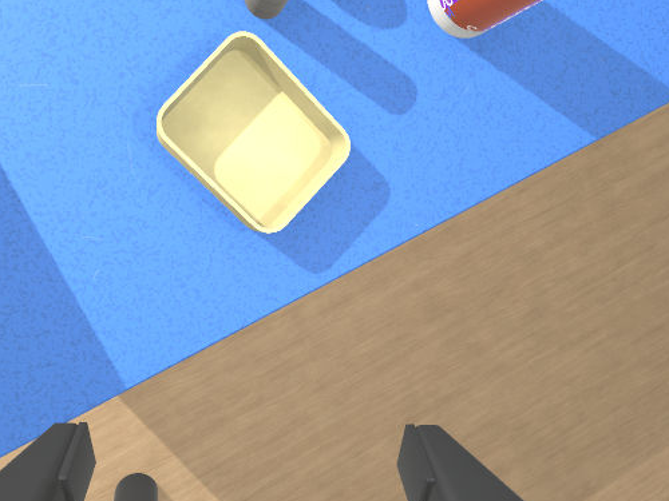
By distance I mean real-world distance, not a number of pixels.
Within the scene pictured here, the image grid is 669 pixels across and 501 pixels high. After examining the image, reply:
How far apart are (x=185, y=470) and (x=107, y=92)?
2.968ft

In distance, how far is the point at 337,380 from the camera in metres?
1.113

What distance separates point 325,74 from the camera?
0.391m

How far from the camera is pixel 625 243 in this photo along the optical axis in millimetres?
1361

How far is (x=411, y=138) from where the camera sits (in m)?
0.421

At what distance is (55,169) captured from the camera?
32.3 centimetres

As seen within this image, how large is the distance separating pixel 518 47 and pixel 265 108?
225mm

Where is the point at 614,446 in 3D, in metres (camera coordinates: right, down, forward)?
(0.699, 0.508, 1.405)

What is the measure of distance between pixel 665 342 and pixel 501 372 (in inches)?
18.71

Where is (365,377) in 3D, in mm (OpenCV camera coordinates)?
(62, 289, 1137)

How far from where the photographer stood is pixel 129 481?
93.2cm

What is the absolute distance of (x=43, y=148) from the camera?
1.046 feet

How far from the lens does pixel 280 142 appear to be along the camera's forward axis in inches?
14.90

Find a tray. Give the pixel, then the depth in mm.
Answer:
[252,134], 370 mm
